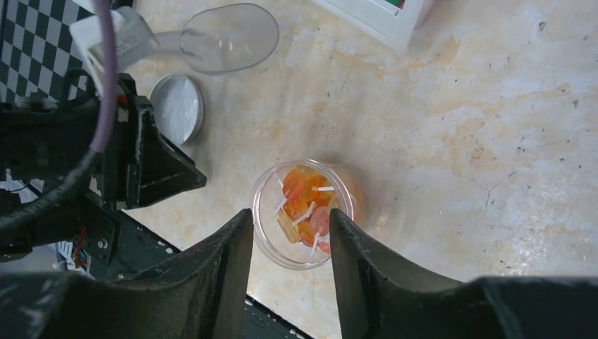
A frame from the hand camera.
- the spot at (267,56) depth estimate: 30.4 centimeters.
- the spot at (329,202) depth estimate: 24.0 centimeters.
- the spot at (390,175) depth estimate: 25.4 centimeters.
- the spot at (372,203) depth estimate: 26.2 centimeters.
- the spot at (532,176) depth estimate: 20.9 centimeters.
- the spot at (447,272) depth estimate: 23.6 centimeters.
